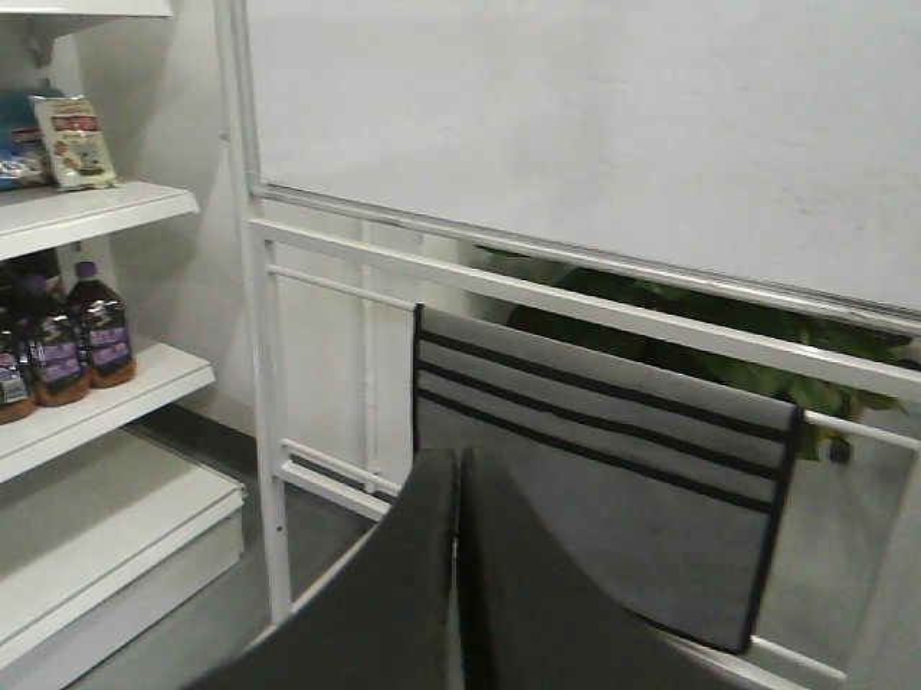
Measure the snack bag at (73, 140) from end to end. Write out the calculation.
Actual size ≈ 15.1 cm
Opposite edges: (61, 98), (88, 188)
Size in pixels = √((88 - 61)² + (188 - 98)²) = 94 px
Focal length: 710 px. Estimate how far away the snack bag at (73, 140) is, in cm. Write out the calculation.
Distance from the camera = focal length × actual size / size in pixels = 710 × 15.1 / 94 = 114.1 cm
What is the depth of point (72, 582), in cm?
112.6
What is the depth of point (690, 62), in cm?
57.4
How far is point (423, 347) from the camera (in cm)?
81.1
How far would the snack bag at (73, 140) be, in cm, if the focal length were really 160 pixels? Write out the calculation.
Distance from the camera = focal length × actual size / size in pixels = 160 × 15.1 / 94 = 25.7 cm
